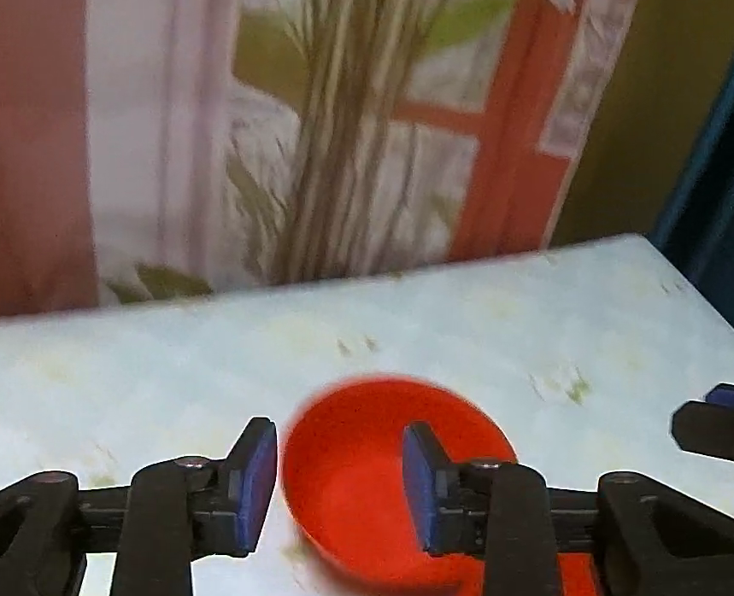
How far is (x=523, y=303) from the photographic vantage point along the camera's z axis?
44.6cm

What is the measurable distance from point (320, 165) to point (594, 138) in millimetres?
238

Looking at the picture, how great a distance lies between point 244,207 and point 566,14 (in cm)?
25.7

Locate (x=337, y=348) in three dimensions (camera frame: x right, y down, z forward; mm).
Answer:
(-17, 30, 380)

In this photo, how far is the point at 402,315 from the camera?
1.358ft

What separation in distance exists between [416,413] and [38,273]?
0.28 meters

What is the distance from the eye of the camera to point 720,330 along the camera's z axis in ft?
1.50

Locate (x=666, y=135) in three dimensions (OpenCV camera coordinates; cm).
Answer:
(29.2, -15.4, 55.8)

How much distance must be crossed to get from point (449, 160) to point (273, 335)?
17.5 centimetres

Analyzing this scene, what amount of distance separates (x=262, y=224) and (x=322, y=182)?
0.165 ft

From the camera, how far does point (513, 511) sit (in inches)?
3.39

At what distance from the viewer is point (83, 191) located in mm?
372

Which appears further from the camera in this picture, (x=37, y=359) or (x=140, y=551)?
(x=37, y=359)

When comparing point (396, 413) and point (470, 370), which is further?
point (470, 370)

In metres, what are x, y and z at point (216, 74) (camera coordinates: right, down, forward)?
(-0.087, -0.130, 0.349)

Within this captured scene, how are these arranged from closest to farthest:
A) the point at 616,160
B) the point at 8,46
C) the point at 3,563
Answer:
1. the point at 3,563
2. the point at 8,46
3. the point at 616,160

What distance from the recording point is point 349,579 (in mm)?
267

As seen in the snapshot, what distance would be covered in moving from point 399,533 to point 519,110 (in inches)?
11.80

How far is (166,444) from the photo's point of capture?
306mm

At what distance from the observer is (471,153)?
44.0cm

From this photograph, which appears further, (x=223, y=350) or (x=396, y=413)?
(x=223, y=350)

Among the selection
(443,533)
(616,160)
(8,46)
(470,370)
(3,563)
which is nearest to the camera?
(3,563)

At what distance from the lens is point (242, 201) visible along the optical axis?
0.41 m
